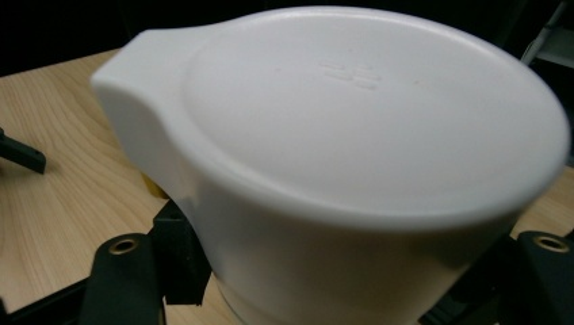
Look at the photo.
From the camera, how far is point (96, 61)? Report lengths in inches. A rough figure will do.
16
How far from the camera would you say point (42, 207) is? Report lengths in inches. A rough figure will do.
9
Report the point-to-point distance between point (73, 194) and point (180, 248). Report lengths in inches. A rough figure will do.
9
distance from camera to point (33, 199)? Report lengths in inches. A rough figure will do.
10
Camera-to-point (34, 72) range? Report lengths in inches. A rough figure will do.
15
